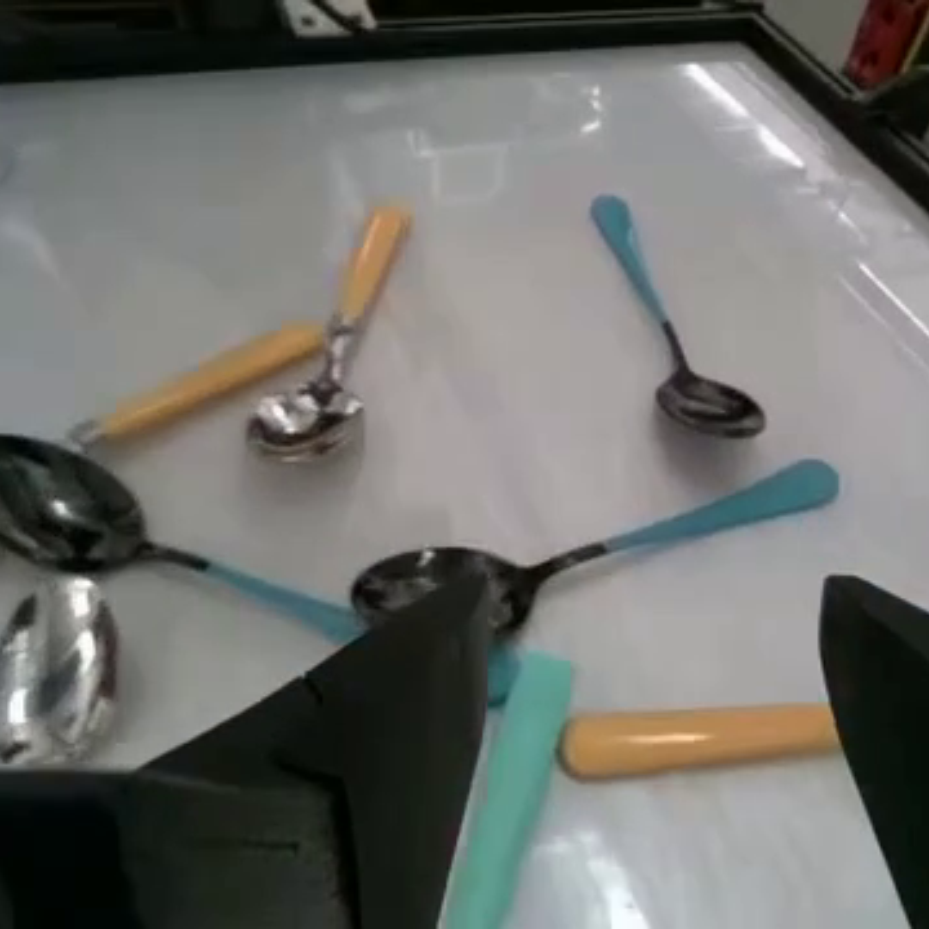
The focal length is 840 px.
Considering only straight-line distance, is the black-bowled blue spoon at (597, 548) within 0.26 meters of the gripper's fingertips? Yes or no?
Answer: Yes.
If the gripper stays put, must the orange handle at (700, 739) move to the right to align with it? Yes or no?
Answer: No.
For moving the black-bowled blue spoon at (597, 548) to the orange handle at (700, 739), state the direction in the image: up or down.
Answer: down
